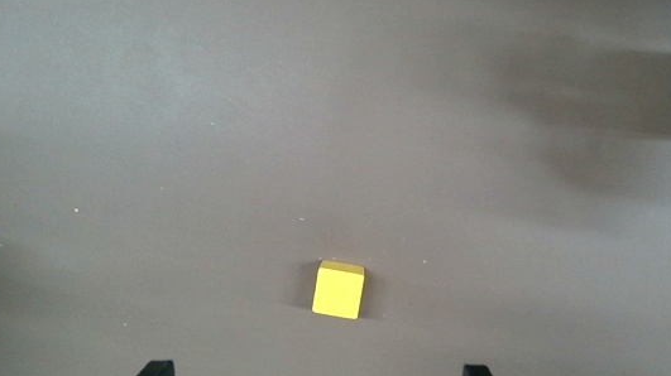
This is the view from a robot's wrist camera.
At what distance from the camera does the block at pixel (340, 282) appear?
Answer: Somewhere near 52.2 centimetres.
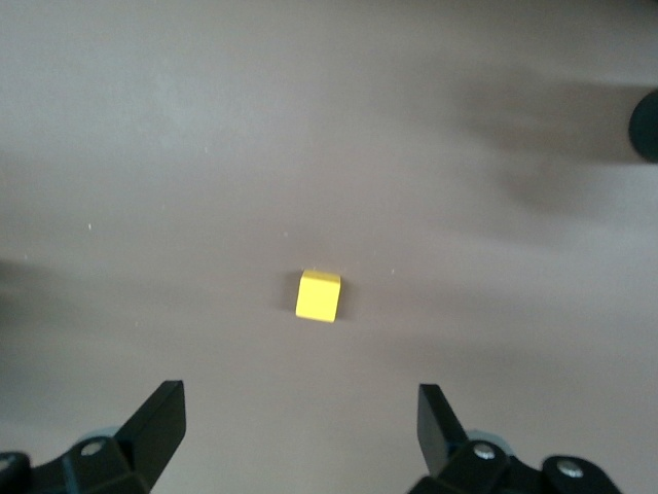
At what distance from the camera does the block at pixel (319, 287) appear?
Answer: Somewhere near 48.9 centimetres.
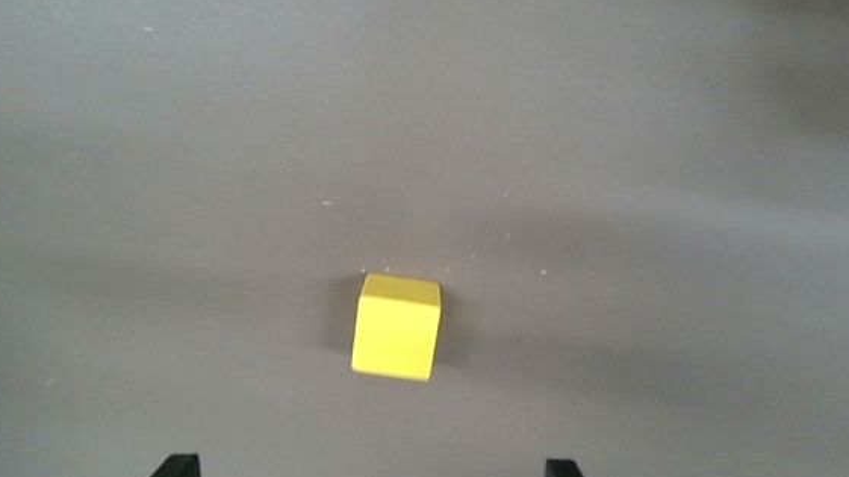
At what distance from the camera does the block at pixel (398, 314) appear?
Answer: Somewhere near 35.5 centimetres.
